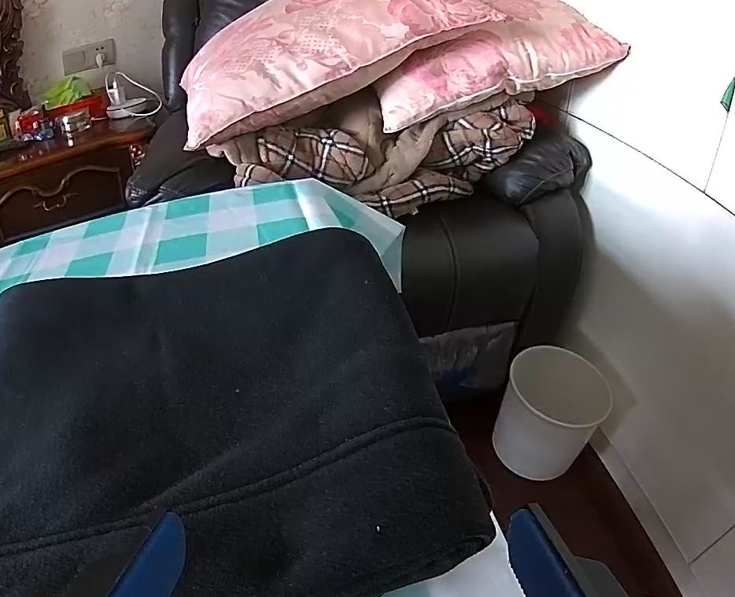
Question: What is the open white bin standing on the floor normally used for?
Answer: It is normally used for collecting rubbish.

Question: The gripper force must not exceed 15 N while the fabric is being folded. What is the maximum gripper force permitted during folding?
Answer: The maximum permitted gripper force is 15 N.

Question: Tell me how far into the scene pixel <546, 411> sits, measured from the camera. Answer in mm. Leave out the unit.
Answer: 994

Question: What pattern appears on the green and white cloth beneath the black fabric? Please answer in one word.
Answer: Checkered

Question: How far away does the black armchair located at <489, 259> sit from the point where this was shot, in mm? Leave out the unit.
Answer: 851

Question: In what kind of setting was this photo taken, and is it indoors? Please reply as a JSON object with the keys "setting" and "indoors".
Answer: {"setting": "room in a home", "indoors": true}

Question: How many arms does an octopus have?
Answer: An octopus has eight arms.

